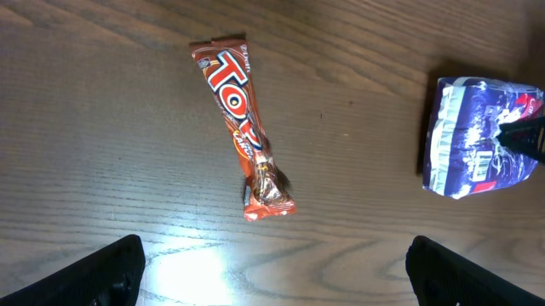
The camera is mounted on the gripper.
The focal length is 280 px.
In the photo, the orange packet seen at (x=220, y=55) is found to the left of the gripper.
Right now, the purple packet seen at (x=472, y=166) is 0.306 metres from the gripper tips.
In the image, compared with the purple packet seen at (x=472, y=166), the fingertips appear lower.
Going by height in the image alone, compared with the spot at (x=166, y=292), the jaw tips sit higher.
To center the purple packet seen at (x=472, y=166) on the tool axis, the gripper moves 0.220 metres to the right and 0.075 metres down.
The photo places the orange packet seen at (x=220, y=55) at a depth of 0.234 metres.
